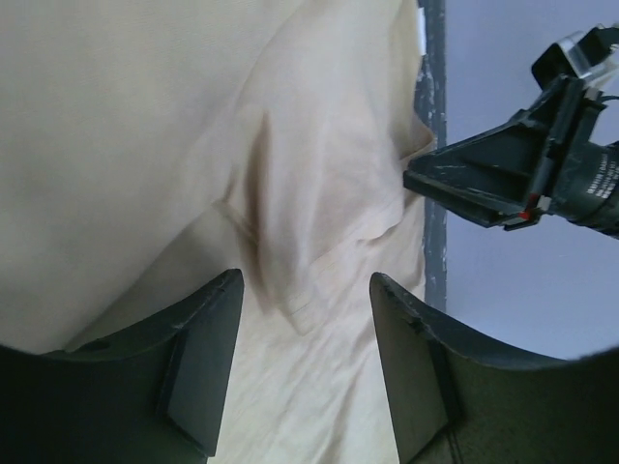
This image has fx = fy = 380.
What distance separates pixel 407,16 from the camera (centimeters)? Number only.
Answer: 28.2
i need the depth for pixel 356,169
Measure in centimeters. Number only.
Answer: 23.8
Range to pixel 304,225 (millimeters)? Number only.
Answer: 192
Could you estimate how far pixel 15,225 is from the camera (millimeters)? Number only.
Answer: 91
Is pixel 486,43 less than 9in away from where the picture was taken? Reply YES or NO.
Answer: NO.
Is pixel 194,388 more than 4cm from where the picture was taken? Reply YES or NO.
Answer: YES.
